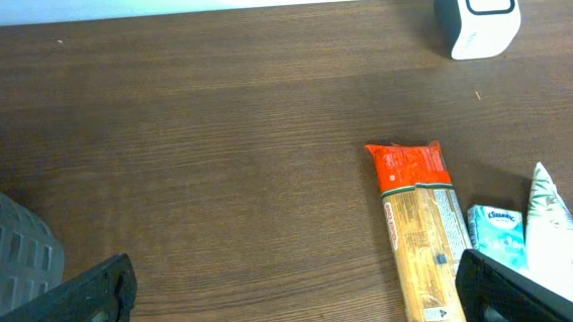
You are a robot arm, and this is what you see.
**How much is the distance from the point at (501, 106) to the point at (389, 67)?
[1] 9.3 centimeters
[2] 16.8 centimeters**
2

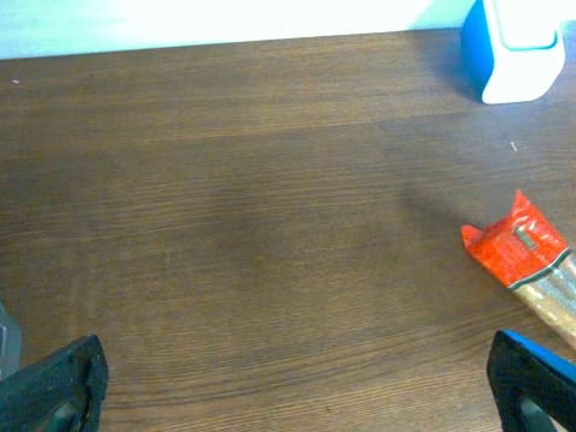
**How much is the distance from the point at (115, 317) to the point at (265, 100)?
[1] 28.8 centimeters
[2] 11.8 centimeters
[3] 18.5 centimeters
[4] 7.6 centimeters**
1

